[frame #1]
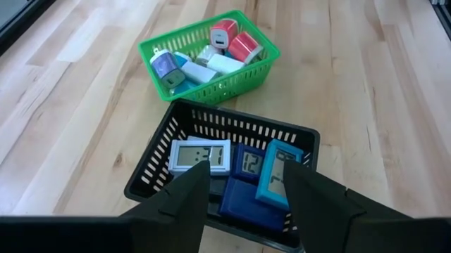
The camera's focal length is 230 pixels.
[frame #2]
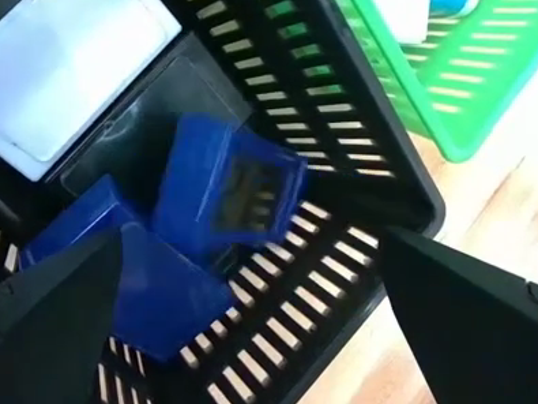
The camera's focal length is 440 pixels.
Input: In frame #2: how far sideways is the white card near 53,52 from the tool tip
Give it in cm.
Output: Left 5.2 cm
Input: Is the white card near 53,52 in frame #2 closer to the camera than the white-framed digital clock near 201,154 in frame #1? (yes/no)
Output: Yes
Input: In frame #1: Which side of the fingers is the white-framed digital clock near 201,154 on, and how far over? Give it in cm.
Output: Left 3.8 cm
